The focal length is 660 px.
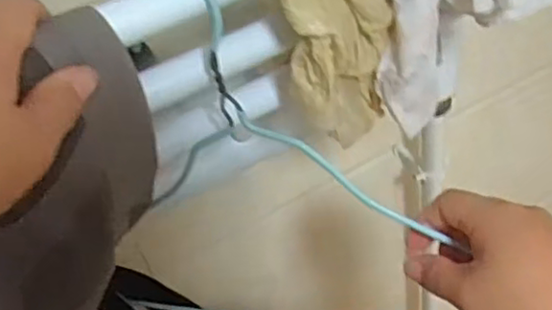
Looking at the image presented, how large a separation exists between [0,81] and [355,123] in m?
0.219

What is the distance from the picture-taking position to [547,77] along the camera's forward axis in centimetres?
79.1

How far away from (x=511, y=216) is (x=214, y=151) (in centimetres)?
25.9

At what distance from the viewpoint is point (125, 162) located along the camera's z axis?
0.347 meters

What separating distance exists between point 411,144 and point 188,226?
30.6cm

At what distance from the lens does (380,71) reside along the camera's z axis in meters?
0.379

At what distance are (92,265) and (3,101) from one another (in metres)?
0.138

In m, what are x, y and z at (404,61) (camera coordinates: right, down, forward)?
(0.072, -0.052, 0.365)

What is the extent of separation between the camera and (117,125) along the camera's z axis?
0.327 metres

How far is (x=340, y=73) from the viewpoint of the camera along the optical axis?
0.367 metres

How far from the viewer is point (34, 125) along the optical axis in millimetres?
263

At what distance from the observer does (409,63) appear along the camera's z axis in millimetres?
366

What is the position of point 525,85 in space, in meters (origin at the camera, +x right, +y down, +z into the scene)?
(0.302, -0.084, 0.779)

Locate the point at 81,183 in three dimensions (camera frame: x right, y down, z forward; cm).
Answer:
(-9.3, 1.4, 32.8)

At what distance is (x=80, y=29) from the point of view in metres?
0.299

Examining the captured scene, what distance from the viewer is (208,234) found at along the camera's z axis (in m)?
0.844
